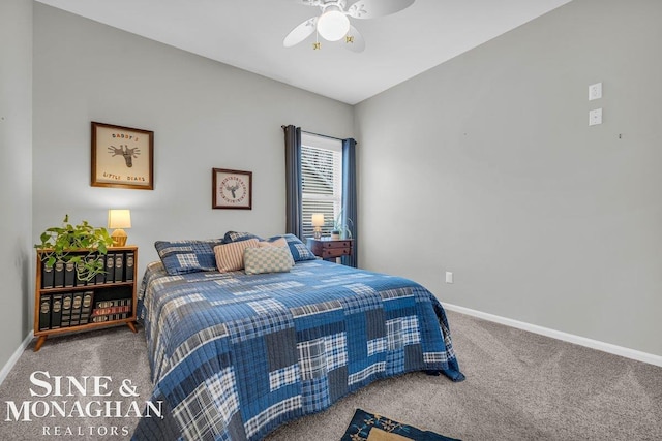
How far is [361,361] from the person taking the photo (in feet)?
5.52

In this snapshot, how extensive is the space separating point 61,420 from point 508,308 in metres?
3.39

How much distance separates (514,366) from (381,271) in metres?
2.33

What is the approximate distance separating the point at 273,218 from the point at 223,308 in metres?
2.46

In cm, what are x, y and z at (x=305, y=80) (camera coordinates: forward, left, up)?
(388, 33, 184)

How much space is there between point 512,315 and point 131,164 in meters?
4.01

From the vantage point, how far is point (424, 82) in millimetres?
3689

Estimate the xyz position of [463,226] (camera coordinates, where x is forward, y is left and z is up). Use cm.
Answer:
(329, -147, -7)

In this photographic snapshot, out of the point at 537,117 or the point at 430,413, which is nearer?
the point at 430,413

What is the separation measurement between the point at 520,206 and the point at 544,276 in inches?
26.2

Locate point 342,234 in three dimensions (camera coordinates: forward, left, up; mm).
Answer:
(4371, -175, -214)

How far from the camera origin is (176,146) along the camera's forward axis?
320cm

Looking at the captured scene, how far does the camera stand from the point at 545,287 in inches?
104

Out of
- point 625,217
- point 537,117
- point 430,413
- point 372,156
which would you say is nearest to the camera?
point 430,413

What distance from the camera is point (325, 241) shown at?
3951mm

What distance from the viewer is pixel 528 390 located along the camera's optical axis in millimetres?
1761

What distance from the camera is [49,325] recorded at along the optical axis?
230cm

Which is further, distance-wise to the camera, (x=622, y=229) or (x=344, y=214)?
(x=344, y=214)

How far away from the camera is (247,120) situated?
3.68m

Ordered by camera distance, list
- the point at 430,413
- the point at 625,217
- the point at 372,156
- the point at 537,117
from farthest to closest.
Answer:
the point at 372,156
the point at 537,117
the point at 625,217
the point at 430,413

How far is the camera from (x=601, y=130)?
2.34m

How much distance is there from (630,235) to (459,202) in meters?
1.40

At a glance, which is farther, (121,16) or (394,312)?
(121,16)
